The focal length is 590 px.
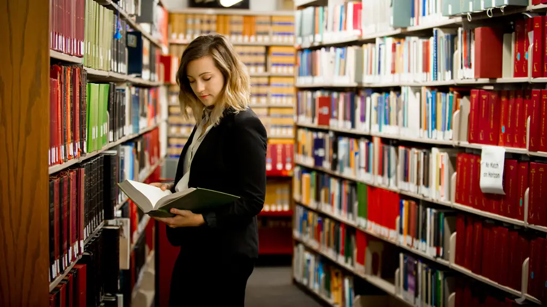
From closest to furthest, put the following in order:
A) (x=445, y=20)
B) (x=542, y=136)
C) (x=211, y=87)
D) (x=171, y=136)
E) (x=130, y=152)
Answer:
(x=211, y=87), (x=542, y=136), (x=445, y=20), (x=130, y=152), (x=171, y=136)

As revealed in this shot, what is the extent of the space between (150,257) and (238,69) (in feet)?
13.0

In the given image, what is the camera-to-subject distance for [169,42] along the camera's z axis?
6.60 m

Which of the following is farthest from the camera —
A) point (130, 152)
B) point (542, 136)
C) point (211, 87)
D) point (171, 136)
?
point (171, 136)

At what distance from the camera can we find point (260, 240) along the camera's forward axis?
21.4ft

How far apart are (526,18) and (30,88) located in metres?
2.19

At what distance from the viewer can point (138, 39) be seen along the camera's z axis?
3.98 metres

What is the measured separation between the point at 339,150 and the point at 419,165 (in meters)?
1.03

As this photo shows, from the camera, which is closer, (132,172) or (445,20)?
(445,20)

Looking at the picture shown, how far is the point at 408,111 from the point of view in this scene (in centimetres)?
371

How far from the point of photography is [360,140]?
4.33 metres

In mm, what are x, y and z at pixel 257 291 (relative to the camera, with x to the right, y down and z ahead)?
(-141, 1237, 5328)

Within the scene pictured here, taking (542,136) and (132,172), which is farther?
(132,172)

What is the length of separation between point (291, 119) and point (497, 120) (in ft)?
12.3

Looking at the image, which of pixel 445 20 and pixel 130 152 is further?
pixel 130 152

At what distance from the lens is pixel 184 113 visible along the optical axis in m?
2.44

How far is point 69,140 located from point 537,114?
202 cm

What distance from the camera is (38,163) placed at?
6.35 ft

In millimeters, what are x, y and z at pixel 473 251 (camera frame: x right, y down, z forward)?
(1058, 520, 3152)

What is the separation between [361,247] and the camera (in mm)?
4301

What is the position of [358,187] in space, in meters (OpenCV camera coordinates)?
(0.61, 0.25, 4.32)

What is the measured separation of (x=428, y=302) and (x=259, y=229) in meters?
3.11

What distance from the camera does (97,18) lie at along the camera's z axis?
9.16ft
